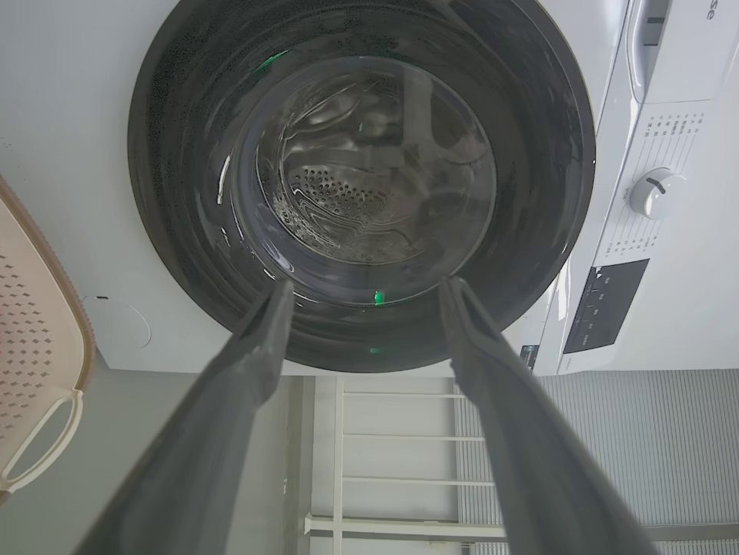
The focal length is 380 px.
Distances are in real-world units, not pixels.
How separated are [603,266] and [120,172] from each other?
61.6cm

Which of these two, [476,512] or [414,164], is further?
[476,512]

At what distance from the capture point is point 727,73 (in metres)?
0.365

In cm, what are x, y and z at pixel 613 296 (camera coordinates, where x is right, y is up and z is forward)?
(34.1, -2.7, 52.4)

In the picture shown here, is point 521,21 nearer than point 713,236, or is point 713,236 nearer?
point 521,21

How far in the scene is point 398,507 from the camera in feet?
6.140

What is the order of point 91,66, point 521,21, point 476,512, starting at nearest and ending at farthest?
point 521,21 < point 91,66 < point 476,512

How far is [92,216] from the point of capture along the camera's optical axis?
0.479 m

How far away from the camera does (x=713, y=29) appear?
0.339 metres

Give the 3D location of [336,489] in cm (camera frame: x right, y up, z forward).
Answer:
(-17.4, -108.0, 194.4)

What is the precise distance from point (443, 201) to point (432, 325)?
0.539ft

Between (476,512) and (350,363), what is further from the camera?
(476,512)

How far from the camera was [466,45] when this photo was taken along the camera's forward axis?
0.332 m

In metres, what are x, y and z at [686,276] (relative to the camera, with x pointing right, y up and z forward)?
(0.455, 0.001, 0.528)

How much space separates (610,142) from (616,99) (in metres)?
0.046

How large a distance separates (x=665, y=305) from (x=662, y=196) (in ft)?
0.740

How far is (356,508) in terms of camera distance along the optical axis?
6.281 feet

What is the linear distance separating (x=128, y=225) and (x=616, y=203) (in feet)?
1.996

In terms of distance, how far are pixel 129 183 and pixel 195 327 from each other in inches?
9.11

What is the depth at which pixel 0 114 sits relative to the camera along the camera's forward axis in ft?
1.347

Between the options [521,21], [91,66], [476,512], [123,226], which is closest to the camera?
[521,21]

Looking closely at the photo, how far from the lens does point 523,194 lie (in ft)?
1.342

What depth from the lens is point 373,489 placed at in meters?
1.920
